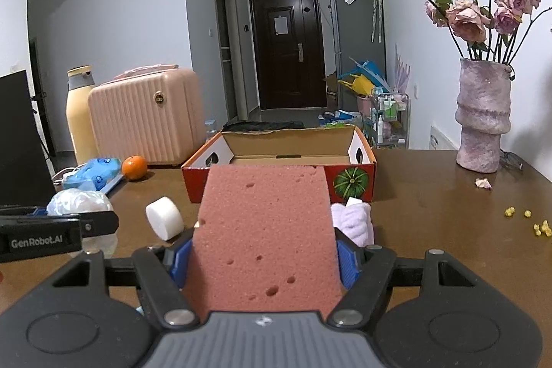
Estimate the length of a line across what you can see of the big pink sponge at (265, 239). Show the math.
Real size: about 6.2 cm
Opposite edges: (192, 242), (335, 237)
Apparent size = sqrt((335 - 192)^2 + (242 - 237)^2) = 143 px
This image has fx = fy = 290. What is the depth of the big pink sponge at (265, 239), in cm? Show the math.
Distance = focal length * real size / apparent size = 290 * 6.2 / 143 = 12.6 cm
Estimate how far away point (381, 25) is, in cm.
258.2
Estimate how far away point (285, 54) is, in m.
4.641
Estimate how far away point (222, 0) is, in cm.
366.4
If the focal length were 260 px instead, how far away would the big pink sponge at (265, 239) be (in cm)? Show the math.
Distance = focal length * real size / apparent size = 260 * 6.2 / 143 = 11.3 cm
